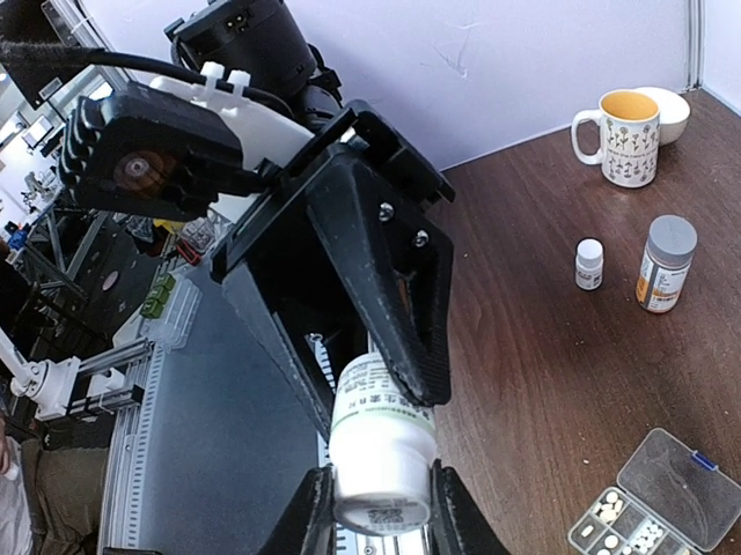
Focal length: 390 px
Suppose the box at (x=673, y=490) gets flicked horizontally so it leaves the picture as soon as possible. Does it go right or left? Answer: right
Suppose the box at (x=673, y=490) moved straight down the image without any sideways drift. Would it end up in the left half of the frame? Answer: no
